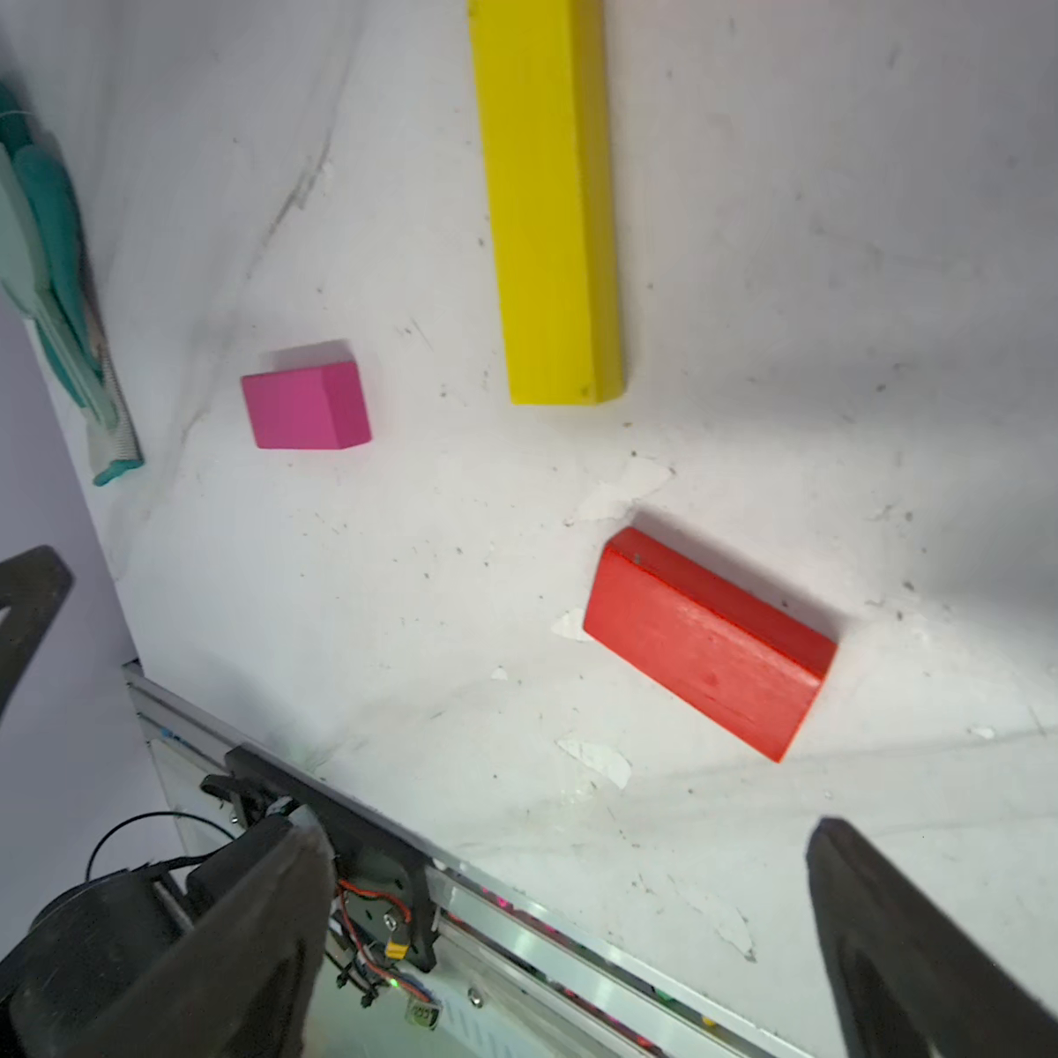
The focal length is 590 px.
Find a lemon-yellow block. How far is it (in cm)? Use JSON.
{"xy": [542, 97], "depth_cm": 13.2}
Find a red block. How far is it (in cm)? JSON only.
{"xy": [742, 663], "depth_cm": 14.3}
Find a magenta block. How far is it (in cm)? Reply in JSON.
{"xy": [301, 406], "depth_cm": 22.1}
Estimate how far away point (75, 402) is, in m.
0.387
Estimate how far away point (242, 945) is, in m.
0.072
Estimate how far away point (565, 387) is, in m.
0.150
